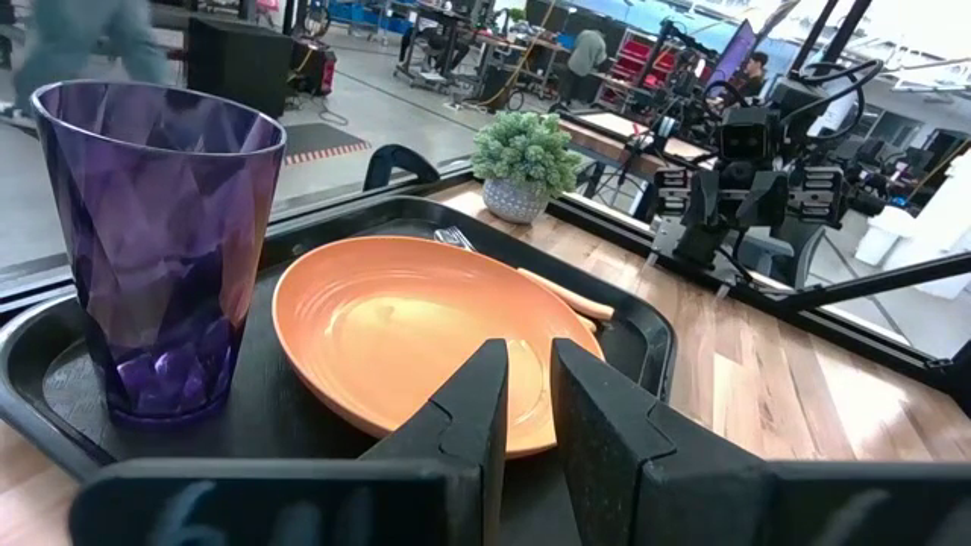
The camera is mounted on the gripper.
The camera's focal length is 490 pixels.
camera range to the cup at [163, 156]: 18.6 centimetres.
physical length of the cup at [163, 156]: 16.9 centimetres.
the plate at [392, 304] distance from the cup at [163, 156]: 23.9 centimetres.
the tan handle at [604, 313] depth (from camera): 50.0 centimetres.
